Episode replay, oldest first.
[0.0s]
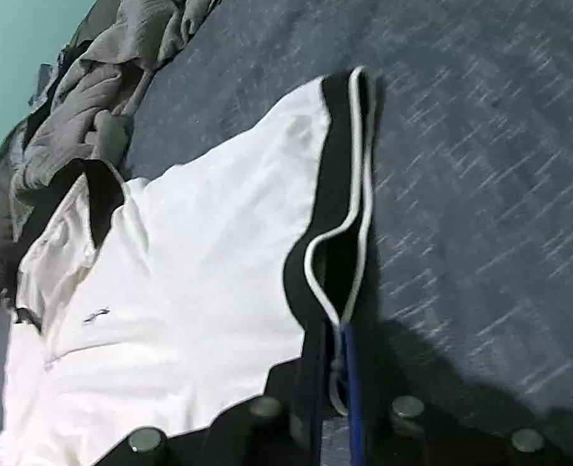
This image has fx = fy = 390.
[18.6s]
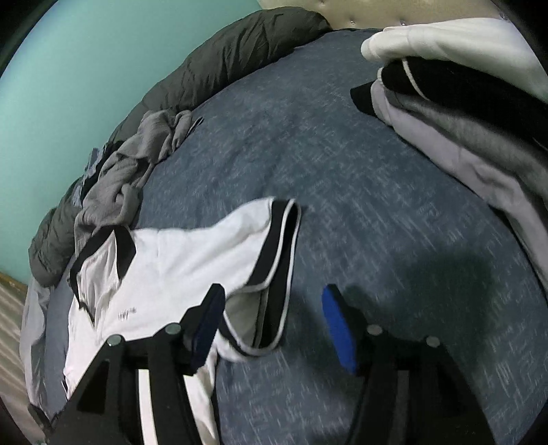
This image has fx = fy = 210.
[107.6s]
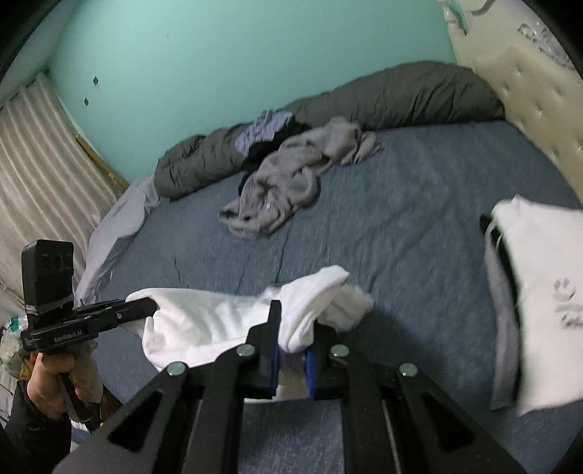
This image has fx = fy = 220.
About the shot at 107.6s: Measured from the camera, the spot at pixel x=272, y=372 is 7.1 centimetres away.
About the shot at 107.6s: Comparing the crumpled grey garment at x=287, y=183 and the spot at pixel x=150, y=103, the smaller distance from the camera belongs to the crumpled grey garment at x=287, y=183.
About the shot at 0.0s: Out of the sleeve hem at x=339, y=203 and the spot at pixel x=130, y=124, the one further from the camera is the spot at pixel x=130, y=124.
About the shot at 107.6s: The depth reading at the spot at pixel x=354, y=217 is 53.1 centimetres.
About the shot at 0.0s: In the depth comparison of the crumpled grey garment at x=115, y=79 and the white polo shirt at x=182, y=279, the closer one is the white polo shirt.
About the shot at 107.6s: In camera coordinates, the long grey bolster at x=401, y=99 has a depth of 59.2 centimetres.
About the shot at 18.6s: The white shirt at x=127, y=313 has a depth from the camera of 22.9 centimetres.
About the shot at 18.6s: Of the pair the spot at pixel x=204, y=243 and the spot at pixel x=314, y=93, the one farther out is the spot at pixel x=314, y=93.
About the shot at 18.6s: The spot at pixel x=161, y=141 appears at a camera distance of 45.8 centimetres.
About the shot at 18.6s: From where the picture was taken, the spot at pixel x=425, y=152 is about 14.6 centimetres away.
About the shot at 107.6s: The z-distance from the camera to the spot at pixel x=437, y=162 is 51.4 centimetres.
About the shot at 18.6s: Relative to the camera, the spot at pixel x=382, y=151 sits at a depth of 18.3 centimetres.
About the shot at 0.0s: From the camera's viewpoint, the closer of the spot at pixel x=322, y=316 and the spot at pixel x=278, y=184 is the spot at pixel x=322, y=316.
